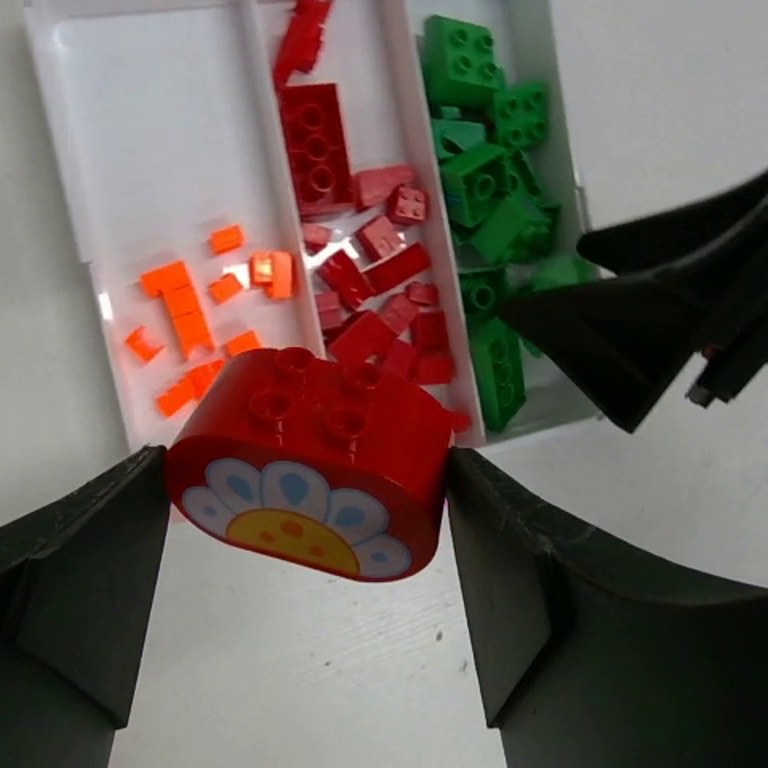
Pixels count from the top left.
The breadth of the red rounded brick at column 312, row 420 is about 5.7 cm.
Between the red rounded brick at column 312, row 420 and the tray at column 120, row 144, the nearer to the camera turns out to be the red rounded brick.
